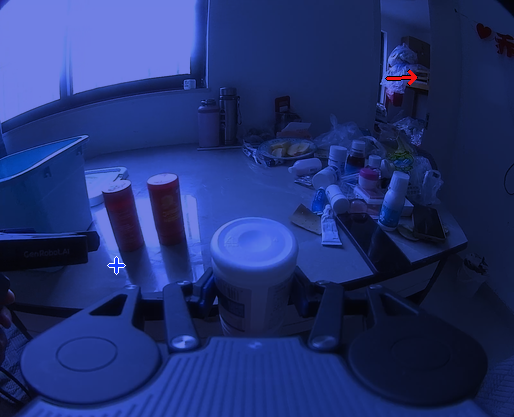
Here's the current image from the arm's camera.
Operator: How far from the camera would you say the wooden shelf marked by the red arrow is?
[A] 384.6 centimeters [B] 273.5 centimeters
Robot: B
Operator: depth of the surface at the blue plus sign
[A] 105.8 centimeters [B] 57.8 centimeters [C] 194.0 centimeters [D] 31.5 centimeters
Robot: D
